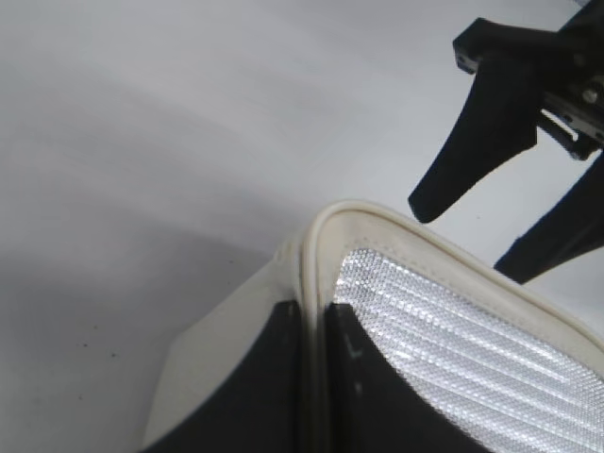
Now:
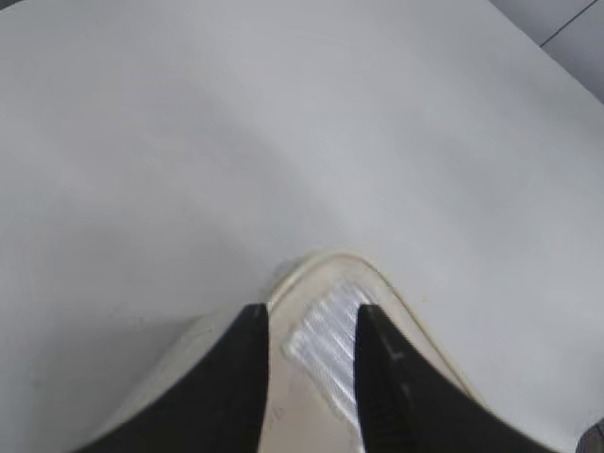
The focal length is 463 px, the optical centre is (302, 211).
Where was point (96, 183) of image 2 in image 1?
[6, 219]
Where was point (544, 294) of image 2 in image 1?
[541, 185]
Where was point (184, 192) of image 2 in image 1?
[123, 195]
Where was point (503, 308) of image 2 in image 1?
[509, 211]
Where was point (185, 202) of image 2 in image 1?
[129, 207]
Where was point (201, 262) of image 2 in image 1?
[175, 272]
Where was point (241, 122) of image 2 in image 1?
[163, 94]
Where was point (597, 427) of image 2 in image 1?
out of view
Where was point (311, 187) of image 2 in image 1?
[271, 146]
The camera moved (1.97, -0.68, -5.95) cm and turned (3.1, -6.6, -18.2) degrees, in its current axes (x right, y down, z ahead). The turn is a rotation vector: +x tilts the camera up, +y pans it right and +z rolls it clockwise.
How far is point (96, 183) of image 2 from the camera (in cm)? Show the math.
Same point in image 1: (6, 219)
Lens distortion: small
Corrected for the turn = (6, 219) rotated by (-3.1, 6.6, 18.2) degrees = (84, 164)
Parallax in y = 164 − 183 = -19 px
Pixels from centre = 164 − 211 = -47 px
Depth = (focal length × move down − pixels from centre × move ahead) ÷ parallax = (463 × (-0.68) − (-47) × (-5.95)) ÷ (-19) = (-314.84 − 279.65) ÷ (-19) = -594.49 ÷ (-19) = 31.3 cm
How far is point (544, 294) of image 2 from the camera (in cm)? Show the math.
Same point in image 1: (541, 185)
Lens distortion: small
Corrected for the turn = (541, 185) rotated by (-3.1, 6.6, 18.2) degrees = (605, 299)
Parallax in x = 605 − 544 = 61 px
Pixels from centre = 605 − 302 = 303 px
Depth = (focal length × move right − pixels from centre × move ahead) ÷ parallax = (463 × 1.97 − 303 × (-5.95)) ÷ 61 = (912.11 − (-1802.85)) ÷ 61 = 2714.96 ÷ 61 = 44.5 cm
